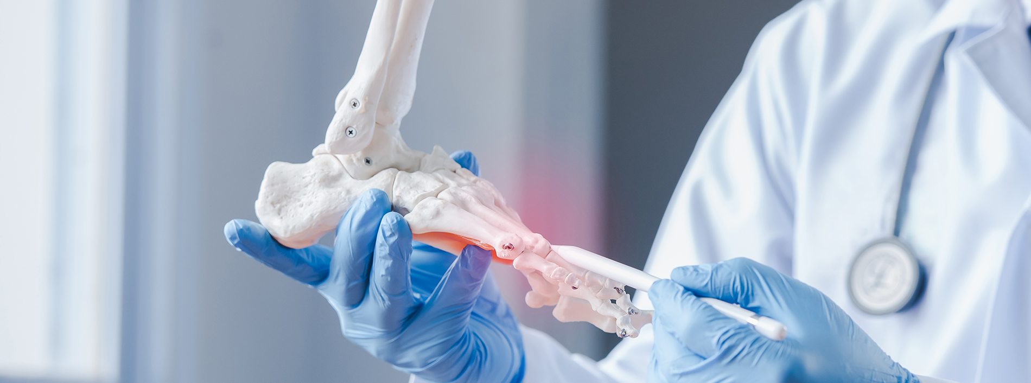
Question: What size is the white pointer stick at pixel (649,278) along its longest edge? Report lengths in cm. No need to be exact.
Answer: 13 centimetres, roughly.

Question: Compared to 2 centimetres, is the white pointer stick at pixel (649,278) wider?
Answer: No.

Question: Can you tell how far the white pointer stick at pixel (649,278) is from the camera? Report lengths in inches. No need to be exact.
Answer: Around 15 inches.

